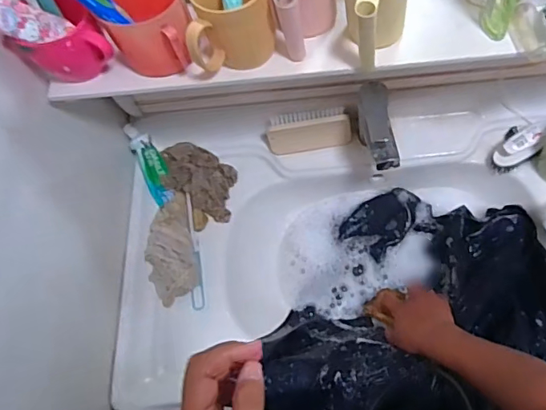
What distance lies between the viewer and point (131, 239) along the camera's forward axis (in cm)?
83.0

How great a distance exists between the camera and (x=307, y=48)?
23.82 inches

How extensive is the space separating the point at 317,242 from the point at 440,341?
1.113ft

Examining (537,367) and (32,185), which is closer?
(537,367)

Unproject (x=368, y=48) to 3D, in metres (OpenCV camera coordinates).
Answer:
(0.108, -0.176, 0.536)

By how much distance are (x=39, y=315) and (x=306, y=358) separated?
324 mm

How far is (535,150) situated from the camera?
2.458 feet

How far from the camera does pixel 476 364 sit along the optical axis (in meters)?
0.527

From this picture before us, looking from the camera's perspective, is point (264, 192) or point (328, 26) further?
point (264, 192)

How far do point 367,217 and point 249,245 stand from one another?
0.217m

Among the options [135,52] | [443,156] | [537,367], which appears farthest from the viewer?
[443,156]

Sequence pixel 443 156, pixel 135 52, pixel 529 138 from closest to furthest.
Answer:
pixel 135 52, pixel 529 138, pixel 443 156

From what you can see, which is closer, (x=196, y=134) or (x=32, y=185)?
(x=32, y=185)

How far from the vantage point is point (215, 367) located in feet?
1.164

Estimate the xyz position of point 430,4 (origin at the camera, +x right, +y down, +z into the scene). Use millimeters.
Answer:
(205, -261, 602)

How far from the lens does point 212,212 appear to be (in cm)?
86.0

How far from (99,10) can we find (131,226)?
1.241ft

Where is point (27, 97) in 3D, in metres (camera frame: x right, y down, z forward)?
(-0.278, -0.127, 0.636)

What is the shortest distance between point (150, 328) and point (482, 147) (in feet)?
2.049

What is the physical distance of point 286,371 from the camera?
67.5 centimetres

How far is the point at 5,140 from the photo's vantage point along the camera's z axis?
22.88 inches

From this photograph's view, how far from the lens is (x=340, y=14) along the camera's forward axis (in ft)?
1.979

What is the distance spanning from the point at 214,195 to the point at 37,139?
294 millimetres
